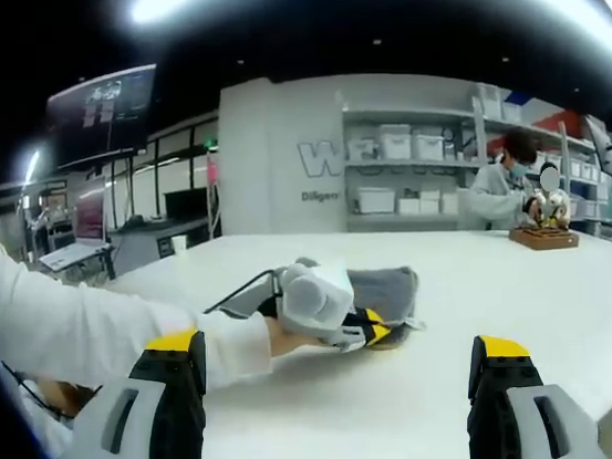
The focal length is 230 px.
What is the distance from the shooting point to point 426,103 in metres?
2.408

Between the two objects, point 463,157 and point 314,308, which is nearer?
point 314,308

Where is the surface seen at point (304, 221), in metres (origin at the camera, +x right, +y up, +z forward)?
(-0.014, 0.098, 3.002)

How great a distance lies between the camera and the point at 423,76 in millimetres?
2350

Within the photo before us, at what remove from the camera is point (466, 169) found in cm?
240.0

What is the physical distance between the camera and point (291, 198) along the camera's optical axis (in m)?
2.986

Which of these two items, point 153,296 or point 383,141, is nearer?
point 153,296

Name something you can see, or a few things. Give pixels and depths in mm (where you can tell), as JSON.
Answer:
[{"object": "wooden tray", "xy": [543, 238]}, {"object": "seated person", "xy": [508, 193]}, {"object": "white sleeve", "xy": [97, 330]}, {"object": "towel", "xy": [391, 283], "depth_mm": 525}]

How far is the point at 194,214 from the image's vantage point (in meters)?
3.172

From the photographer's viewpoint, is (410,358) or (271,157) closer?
(410,358)

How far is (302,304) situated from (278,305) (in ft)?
0.141

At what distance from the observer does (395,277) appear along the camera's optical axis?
556 mm

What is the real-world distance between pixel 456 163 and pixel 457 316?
211.5 centimetres

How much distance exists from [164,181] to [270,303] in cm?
462.2

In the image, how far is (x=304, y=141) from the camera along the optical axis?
2.843m

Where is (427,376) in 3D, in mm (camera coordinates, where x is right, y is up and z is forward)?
(153, -195, 232)

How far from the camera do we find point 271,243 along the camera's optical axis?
3.641 feet

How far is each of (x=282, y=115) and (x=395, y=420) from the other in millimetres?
3188
